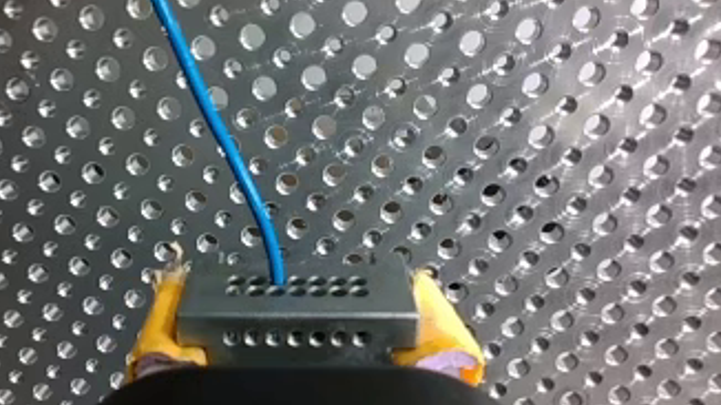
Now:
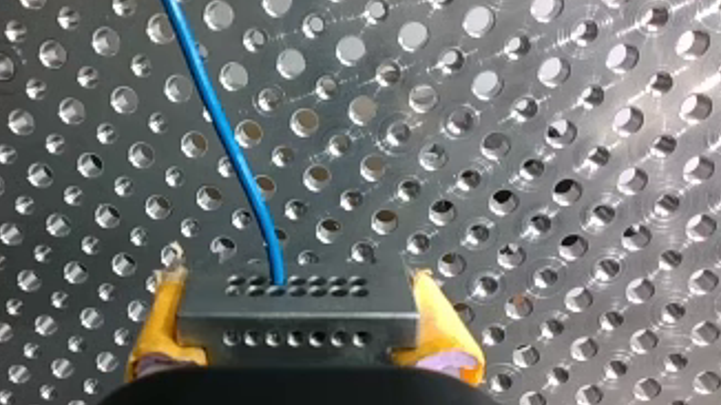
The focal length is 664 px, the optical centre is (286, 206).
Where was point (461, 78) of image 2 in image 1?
[404, 101]
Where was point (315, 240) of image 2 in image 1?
[285, 236]
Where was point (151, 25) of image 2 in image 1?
[146, 56]
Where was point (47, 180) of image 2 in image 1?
[55, 186]
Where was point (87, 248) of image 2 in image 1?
[89, 245]
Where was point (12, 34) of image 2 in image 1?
[27, 62]
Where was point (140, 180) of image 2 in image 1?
[136, 185]
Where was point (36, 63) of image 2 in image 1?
[47, 86]
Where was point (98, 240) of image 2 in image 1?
[99, 237]
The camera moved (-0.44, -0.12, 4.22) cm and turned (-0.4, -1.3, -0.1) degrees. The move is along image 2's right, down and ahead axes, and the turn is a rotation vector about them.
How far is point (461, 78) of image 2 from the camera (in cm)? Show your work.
Same point in image 1: (404, 101)
Lens distortion: small
Corrected for the turn = (404, 101) rotated by (0.4, 1.3, 0.1) degrees = (420, 96)
Disparity in x = 420 − 461 = -41 px
Pixels from centre = 420 − 286 = 134 px
Depth = (focal length × move right − pixels from centre × move ahead) / disparity = (664 × (-0.44) − 134 × 4.22) / (-41) = (-292.16 − 565.48) / (-41) = -857.64 / (-41) = 20.9 cm
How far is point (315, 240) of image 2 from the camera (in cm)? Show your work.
Same point in image 1: (285, 236)
Lens distortion: small
Corrected for the turn = (285, 236) rotated by (0.4, 1.3, 0.1) degrees = (300, 231)
Disparity in x = 300 − 315 = -15 px
Pixels from centre = 300 − 286 = 14 px
Depth = (focal length × move right − pixels from centre × move ahead) / disparity = (664 × (-0.44) − 14 × 4.22) / (-15) = (-292.16 − 59.08) / (-15) = -351.24 / (-15) = 23.4 cm
